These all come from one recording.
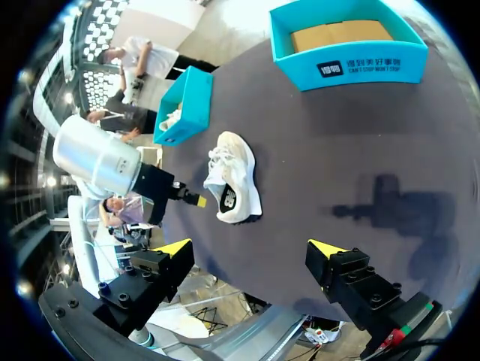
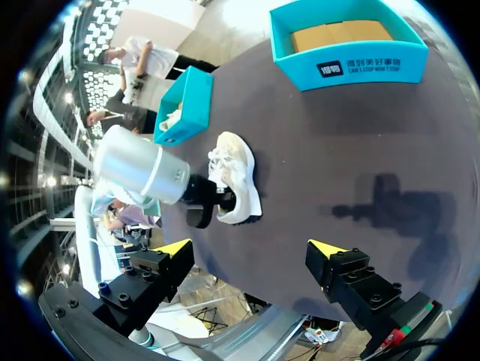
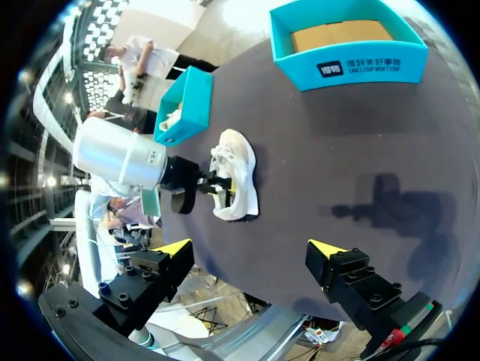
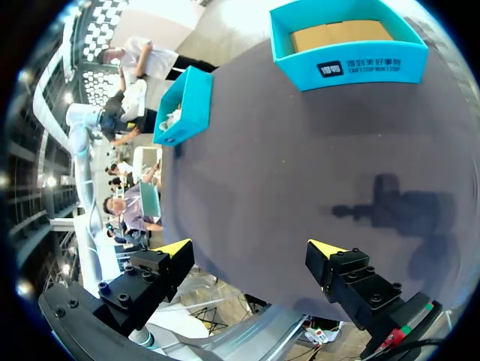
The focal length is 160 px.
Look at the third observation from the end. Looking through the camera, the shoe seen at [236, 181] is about 41 centimeters away.
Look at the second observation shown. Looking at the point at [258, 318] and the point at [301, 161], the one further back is the point at [258, 318].
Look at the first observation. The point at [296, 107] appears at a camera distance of 38 centimeters.
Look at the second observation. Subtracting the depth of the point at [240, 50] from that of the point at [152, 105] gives 240 centimeters.
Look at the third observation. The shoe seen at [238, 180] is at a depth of 41 centimeters.
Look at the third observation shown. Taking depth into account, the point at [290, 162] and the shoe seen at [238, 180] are 14 centimeters apart.
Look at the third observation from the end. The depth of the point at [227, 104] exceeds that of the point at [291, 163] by 16 centimeters.
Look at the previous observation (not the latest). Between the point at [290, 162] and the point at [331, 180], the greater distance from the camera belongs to the point at [290, 162].
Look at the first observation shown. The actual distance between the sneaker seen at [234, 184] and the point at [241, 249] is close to 24 centimeters.
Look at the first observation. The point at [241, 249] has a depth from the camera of 50 centimeters.
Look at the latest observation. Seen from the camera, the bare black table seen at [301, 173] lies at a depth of 38 centimeters.
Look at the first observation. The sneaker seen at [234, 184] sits 40 centimeters from the camera.
